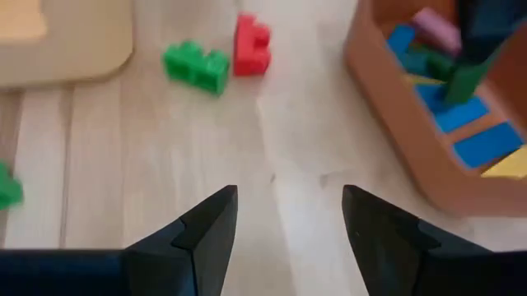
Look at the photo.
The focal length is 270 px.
Fingertips to the blue block at (x=489, y=145), what's the distance? -> 28.5 centimeters
